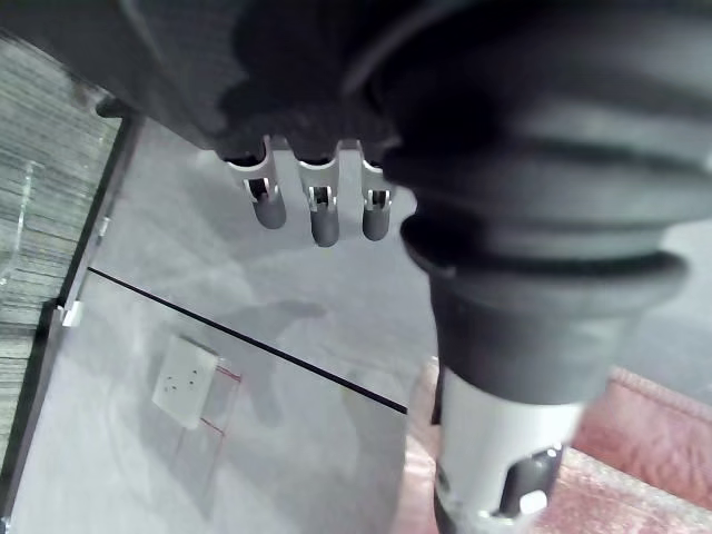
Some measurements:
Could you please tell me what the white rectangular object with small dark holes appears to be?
A power socket
How far does the point at (68, 198) lie from the point of view of this shot?
Around 53.0 cm.
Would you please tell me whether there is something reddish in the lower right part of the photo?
Yes, there is reddish material in the lower right.
Tell me if the point at (378, 195) is nearer to the camera than 38 cm. Write 1 for yes and 0 for no.
1
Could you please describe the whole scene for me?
A dark robotic hand with three visible grey fingertips and a thick, ridged dark part extends over a pale grey surface. On the surface are a white socket with small holes, some thin red lines and a long black line. Reddish material is visible at the lower right, and a streaky grey area lies beyond a dark edge on the left.
Can you tell if the point at (112, 250) is more than 69 cm away from the camera? Write 1 for yes and 0 for no.
0
Report the depth value at the wall socket at (184, 382).
Around 37.0 cm.
